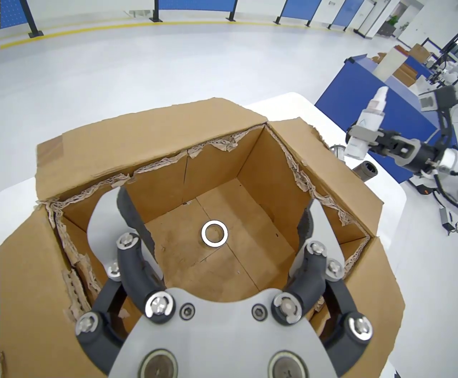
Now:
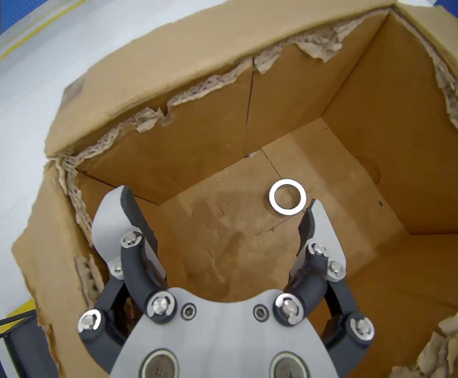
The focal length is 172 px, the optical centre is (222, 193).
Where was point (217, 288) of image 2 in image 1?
hidden
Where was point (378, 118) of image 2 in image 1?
[267, 181]
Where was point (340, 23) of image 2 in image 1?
[235, 133]
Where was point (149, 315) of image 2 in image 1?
on the gripper
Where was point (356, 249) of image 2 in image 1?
[264, 269]
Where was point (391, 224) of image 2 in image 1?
[285, 249]
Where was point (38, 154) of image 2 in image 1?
out of view
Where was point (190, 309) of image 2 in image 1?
on the gripper
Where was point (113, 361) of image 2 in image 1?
on the gripper
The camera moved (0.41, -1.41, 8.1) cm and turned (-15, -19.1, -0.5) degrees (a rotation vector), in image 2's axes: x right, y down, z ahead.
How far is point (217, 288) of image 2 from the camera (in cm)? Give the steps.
Same point in image 1: hidden, so can't triangulate
Estimated depth ~ 21.7 cm
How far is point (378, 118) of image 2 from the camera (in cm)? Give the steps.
Same point in image 1: (267, 181)
Lens distortion: too large to triangulate
Estimated depth ~ 19.7 cm
